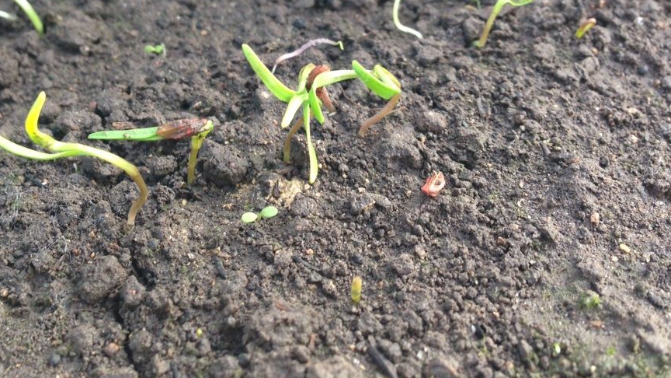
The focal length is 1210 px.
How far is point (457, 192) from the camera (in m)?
0.280
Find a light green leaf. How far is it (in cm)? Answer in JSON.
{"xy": [127, 134], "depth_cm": 27.0}
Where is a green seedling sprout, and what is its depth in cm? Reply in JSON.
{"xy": [63, 151], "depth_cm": 25.8}
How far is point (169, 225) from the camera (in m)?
0.275
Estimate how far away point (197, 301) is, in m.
0.263
